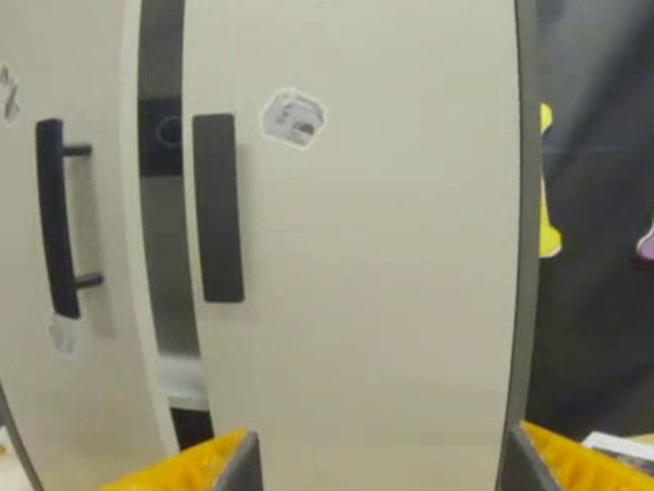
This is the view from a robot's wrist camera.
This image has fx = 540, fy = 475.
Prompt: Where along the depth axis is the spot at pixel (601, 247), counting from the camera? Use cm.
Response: 88.3 centimeters.

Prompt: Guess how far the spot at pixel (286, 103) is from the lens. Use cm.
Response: 36.2 centimeters.

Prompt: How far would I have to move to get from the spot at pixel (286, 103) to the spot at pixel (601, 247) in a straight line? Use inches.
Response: 29.8 inches.

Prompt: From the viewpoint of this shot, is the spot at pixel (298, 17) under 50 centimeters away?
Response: Yep.

